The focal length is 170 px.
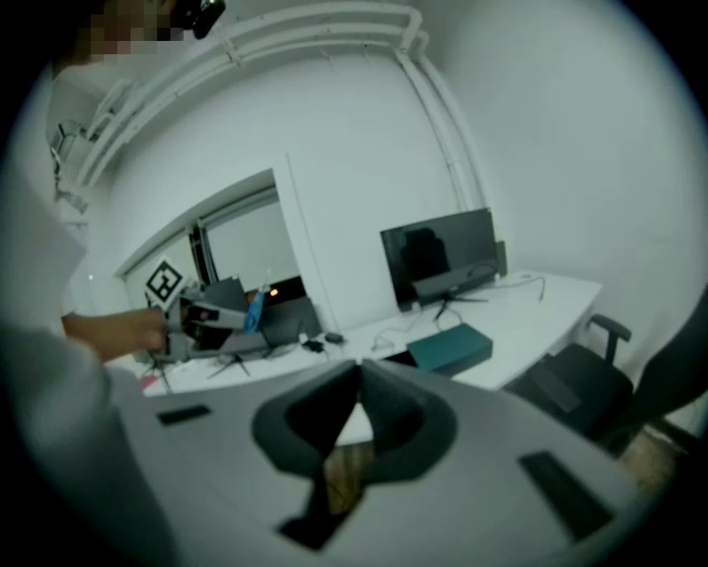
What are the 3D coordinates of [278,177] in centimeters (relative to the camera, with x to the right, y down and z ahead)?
(-46.5, -59.6, 82.2)

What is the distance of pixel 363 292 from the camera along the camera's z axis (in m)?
0.981

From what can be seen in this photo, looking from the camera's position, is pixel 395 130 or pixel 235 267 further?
pixel 235 267

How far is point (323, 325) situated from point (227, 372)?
0.623 metres

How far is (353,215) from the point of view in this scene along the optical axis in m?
0.916

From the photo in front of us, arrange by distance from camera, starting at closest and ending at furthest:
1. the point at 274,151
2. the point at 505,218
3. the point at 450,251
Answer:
the point at 450,251
the point at 274,151
the point at 505,218

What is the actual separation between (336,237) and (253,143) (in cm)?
85.0

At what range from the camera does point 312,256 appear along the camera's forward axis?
2.975 feet

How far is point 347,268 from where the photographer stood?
95.2cm

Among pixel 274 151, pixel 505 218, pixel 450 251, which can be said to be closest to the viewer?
pixel 450 251

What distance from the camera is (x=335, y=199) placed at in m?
0.893

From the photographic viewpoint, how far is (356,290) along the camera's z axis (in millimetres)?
975

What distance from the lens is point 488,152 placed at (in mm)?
836

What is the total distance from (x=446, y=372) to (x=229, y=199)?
1.512 meters

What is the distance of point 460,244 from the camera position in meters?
0.733

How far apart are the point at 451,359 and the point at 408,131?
1.310m

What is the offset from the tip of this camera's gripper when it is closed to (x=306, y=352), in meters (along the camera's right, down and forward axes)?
(-0.250, 0.307, 0.668)

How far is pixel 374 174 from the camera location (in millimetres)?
894

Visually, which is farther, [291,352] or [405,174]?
[405,174]

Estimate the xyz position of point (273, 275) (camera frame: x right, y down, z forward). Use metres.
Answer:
(-0.596, -0.038, 1.098)

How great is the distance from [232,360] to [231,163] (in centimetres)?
123.8

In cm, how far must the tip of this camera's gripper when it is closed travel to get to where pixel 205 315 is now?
25.3

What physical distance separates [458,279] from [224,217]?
1.597 metres

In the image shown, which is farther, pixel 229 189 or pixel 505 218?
pixel 505 218

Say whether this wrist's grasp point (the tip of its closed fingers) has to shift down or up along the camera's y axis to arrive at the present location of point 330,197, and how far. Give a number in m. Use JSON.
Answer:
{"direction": "up", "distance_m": 0.527}

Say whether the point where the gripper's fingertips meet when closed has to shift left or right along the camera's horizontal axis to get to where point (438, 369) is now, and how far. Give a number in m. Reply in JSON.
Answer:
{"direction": "right", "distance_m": 0.225}

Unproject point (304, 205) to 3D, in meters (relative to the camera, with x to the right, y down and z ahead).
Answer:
(-0.306, -0.429, 0.879)
